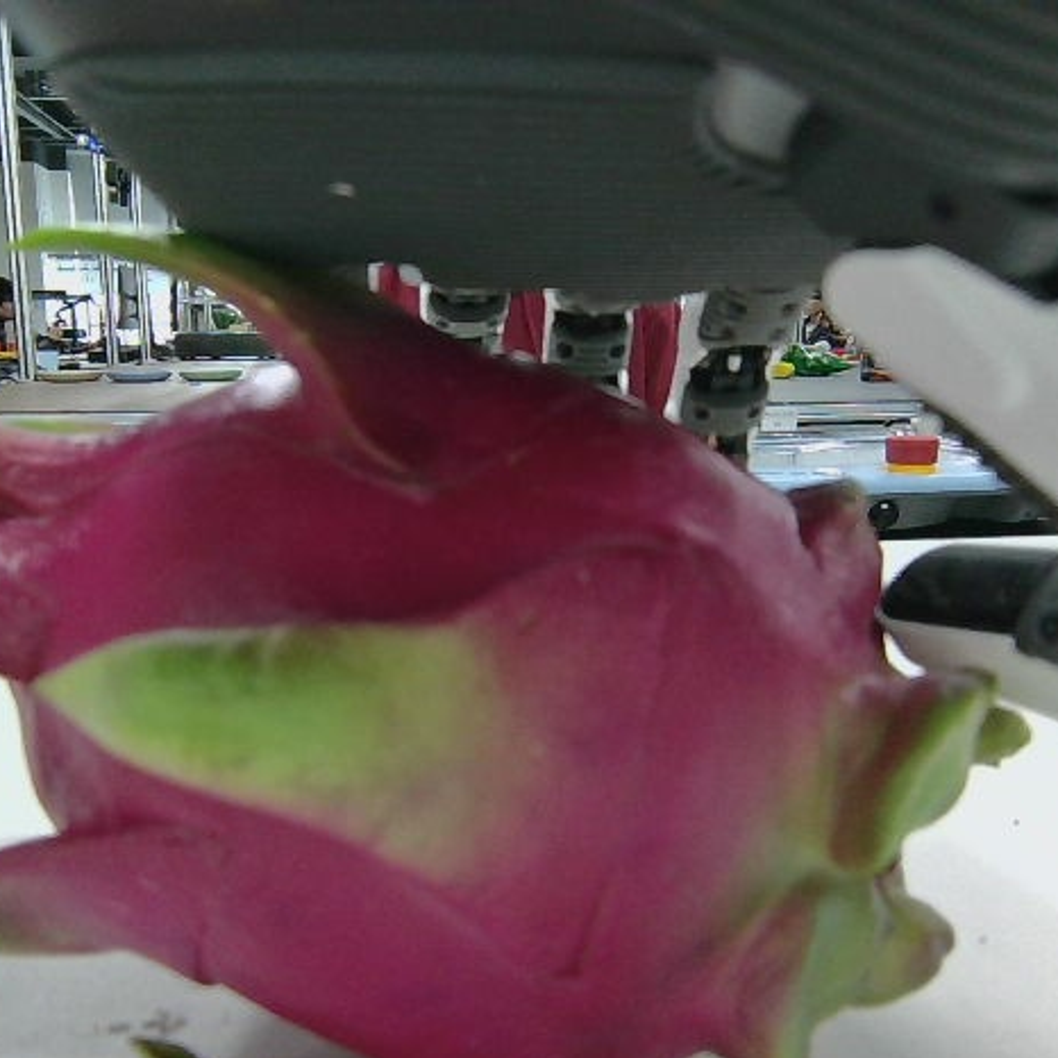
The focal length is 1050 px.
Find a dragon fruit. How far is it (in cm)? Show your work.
Position in the image: (471, 727)
Opposite edges: (247, 995), (431, 332)
Apparent size = sqrt((431 - 247)^2 + (995 - 332)^2) = 688 px
True size ≈ 6.7 cm
Depth = focal length * true size / apparent size = 1050 * 6.7 / 688 = 10.2 cm
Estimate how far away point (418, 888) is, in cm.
9.3
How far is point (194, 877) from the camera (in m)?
0.10
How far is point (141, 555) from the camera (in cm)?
9.4
